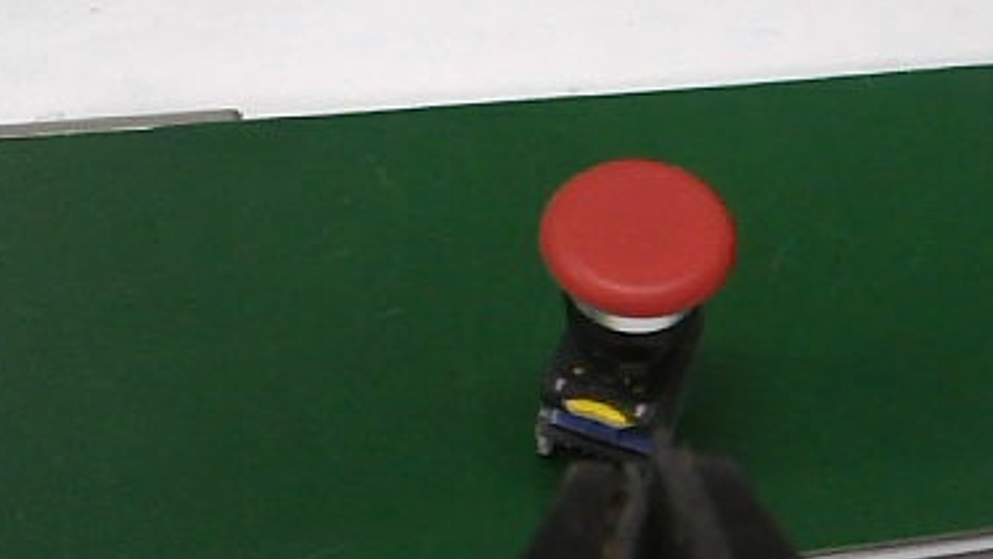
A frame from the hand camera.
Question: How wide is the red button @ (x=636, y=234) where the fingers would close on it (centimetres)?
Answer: 4 centimetres

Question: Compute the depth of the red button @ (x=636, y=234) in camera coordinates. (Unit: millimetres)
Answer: 243 millimetres

